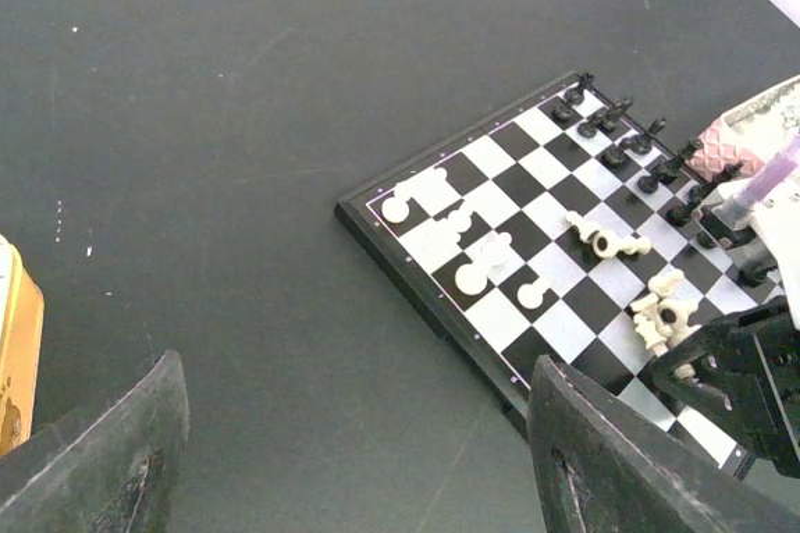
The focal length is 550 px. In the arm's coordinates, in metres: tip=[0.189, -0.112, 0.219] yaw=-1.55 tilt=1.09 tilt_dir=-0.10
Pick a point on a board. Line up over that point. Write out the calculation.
Board: at (523, 167)
Where the gripper would land: (268, 523)
Gap right in the picture: about 0.168 m
Gap up in the picture: about 0.241 m
Picture right, in the arm's axes = (cos(yaw), sin(yaw)) = (cos(-1.55), sin(-1.55)) = (0.021, -1.000)
Picture up, in the arm's axes = (-sin(yaw), cos(yaw)) = (1.000, 0.021)
Move = gap right * picture right + gap up * picture up = 0.168 * (0.021, -1.000) + 0.241 * (1.000, 0.021) = (0.245, -0.163) m
Goal = tip + move = (0.189, -0.112) + (0.245, -0.163) = (0.434, -0.275) m
Distance to move = sqrt(0.245^2 + (-0.163)^2) = 0.294 m
Lined up before moving (within 0.02 m)? 0.294 >= 0.02, so no
